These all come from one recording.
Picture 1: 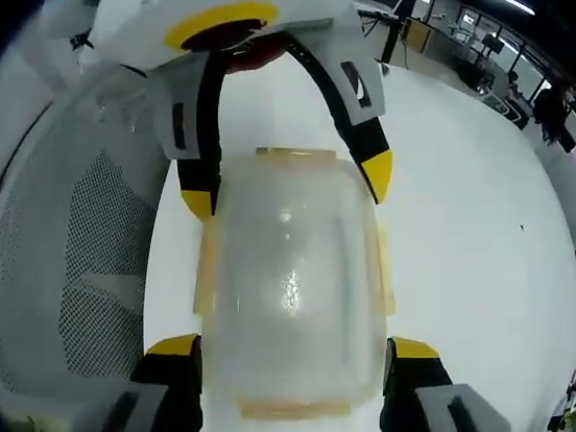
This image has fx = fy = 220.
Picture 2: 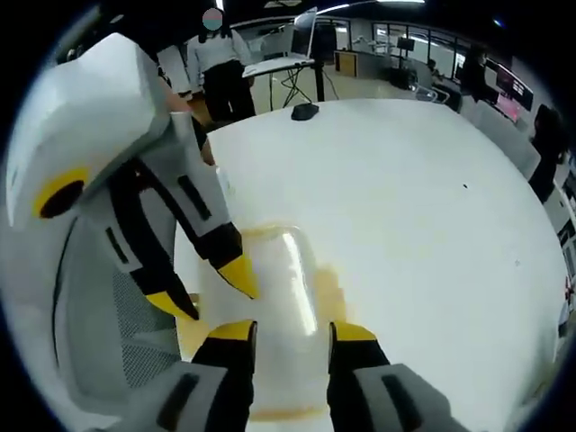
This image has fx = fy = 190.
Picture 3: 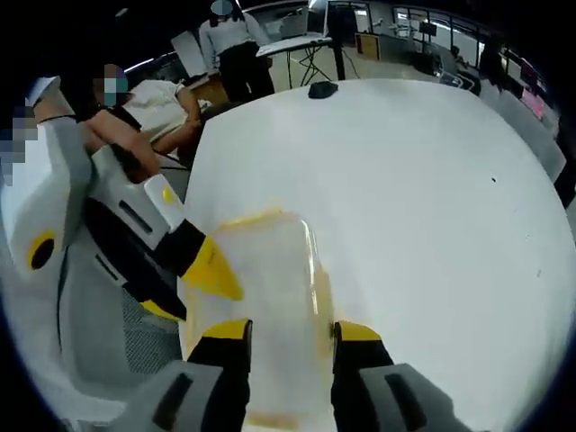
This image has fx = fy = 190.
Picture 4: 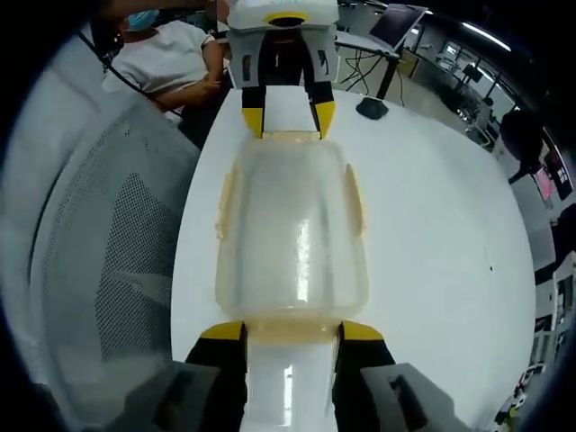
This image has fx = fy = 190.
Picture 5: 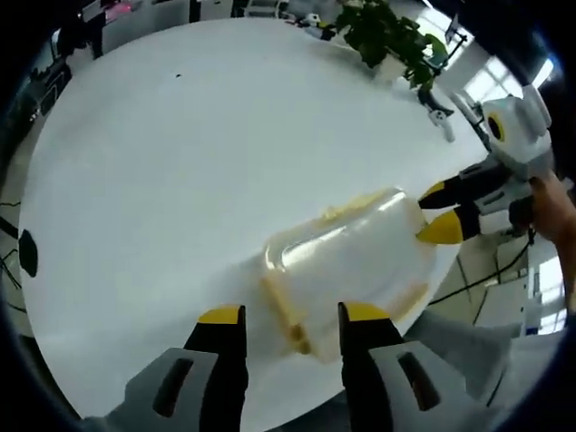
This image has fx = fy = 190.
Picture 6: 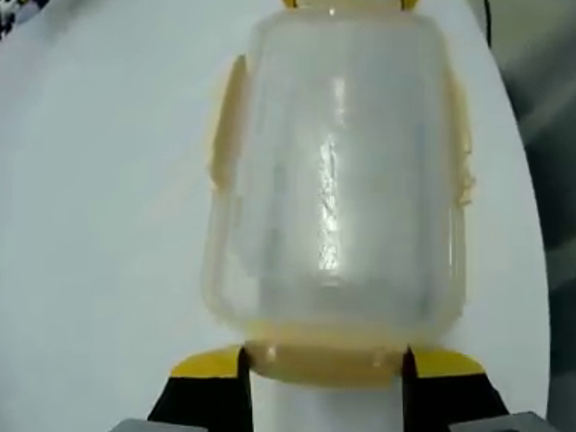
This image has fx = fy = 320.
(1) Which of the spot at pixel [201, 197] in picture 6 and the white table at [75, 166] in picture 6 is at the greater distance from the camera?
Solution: The white table at [75, 166] in picture 6.
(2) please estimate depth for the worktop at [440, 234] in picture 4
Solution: Around 24.5cm.
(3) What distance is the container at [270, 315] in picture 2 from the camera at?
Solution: Around 20.4cm.
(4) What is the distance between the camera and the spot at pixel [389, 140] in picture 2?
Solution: Around 36.3cm.
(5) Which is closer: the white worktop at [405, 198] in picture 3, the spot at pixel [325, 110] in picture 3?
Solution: The white worktop at [405, 198] in picture 3.
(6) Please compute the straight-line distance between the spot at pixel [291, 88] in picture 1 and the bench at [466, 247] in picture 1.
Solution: Around 36.5cm.
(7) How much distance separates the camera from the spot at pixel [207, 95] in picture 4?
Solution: Around 48.2cm.
